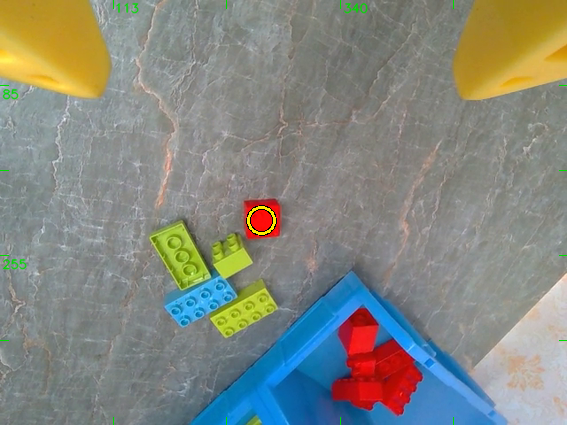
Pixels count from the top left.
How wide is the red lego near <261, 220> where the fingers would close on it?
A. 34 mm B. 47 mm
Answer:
A
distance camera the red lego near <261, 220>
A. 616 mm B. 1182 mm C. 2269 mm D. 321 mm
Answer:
D
